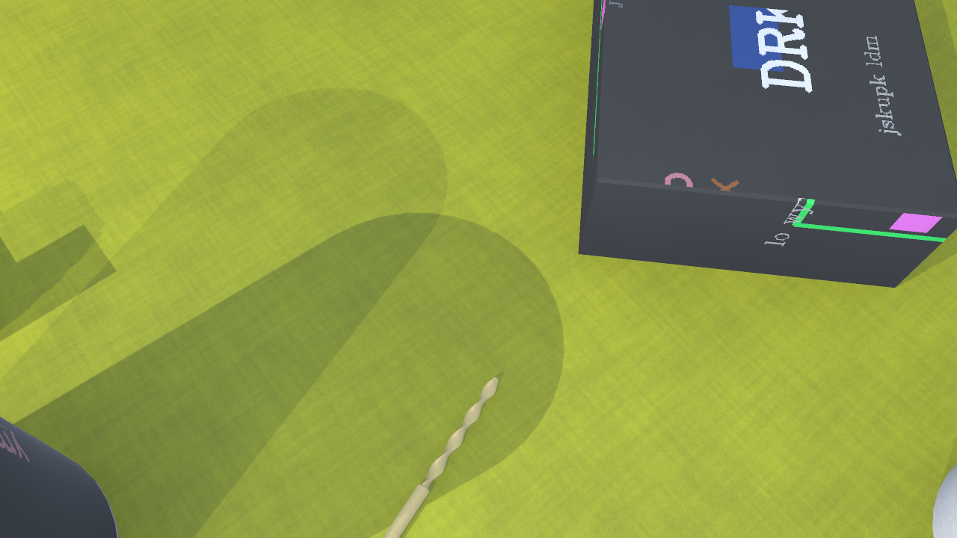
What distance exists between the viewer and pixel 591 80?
0.234m

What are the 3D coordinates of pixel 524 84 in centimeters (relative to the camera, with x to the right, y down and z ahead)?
(1.5, -6.0, 24.7)

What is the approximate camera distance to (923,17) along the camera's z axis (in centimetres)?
26.4

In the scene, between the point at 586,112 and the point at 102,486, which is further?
the point at 586,112

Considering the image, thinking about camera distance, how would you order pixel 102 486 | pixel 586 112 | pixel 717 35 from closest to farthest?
pixel 102 486, pixel 717 35, pixel 586 112

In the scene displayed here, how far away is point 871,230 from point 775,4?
71 mm

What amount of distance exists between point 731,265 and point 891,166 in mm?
46

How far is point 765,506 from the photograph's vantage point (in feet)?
0.596

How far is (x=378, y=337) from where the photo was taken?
202mm

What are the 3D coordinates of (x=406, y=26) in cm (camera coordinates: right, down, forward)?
(-2.5, -8.3, 25.9)

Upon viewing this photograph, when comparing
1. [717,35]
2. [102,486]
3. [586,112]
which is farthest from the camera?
[586,112]

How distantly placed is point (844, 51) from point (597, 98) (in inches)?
2.67

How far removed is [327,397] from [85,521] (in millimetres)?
59

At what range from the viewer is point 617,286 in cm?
21.0

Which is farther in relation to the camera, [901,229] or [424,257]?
[424,257]

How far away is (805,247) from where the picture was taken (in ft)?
0.651

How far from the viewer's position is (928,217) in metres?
0.181

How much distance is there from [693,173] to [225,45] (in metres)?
0.161

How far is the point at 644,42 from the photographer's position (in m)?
0.207

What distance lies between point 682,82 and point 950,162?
0.223ft

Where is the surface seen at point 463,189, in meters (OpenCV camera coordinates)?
(-0.005, -0.024, 0.226)

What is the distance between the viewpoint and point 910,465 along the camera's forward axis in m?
0.187
